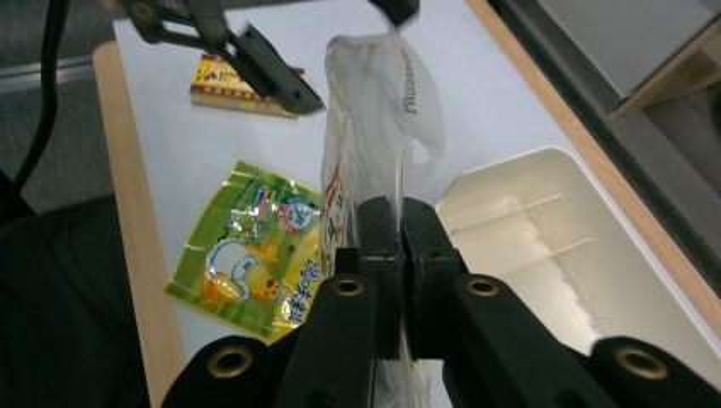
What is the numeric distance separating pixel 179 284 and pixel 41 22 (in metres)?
1.47

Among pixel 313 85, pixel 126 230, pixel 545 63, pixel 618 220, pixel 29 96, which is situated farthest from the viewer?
pixel 545 63

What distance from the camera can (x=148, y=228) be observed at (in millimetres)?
361

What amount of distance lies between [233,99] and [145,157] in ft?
0.37

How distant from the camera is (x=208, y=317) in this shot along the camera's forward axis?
32.5 centimetres

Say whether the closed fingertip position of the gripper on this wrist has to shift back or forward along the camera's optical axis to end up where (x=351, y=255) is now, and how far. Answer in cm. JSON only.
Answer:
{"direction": "back", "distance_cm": 2.5}

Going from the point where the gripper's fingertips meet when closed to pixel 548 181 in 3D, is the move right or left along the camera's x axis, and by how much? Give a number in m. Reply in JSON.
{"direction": "right", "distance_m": 0.182}

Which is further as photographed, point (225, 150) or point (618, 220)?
point (225, 150)

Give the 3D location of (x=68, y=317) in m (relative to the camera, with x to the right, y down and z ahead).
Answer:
(-0.319, 0.125, 0.402)

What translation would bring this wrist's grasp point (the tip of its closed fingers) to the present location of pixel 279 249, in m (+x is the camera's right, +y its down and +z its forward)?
(-0.082, 0.035, 0.228)

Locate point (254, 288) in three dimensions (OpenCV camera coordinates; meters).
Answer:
(-0.093, 0.075, 0.328)

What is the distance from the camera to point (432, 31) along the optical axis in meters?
0.54

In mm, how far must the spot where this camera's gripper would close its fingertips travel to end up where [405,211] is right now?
8

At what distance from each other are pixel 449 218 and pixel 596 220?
0.438 feet

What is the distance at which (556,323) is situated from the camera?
1.191ft

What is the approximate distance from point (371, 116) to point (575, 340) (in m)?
0.34

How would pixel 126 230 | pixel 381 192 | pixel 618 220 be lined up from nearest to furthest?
1. pixel 381 192
2. pixel 618 220
3. pixel 126 230

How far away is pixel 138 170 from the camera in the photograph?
38.7cm

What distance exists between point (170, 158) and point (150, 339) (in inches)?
7.11

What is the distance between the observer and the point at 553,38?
149.5 centimetres

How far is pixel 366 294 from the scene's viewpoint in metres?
0.07

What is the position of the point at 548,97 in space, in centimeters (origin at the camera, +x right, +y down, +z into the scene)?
(27.4, -15.4, 53.3)

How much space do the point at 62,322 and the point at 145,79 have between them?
28.7cm

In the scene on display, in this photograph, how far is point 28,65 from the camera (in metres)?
1.16

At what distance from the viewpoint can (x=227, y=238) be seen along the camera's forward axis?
33.0 cm

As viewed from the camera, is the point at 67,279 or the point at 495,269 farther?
the point at 67,279

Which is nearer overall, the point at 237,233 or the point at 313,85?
the point at 237,233
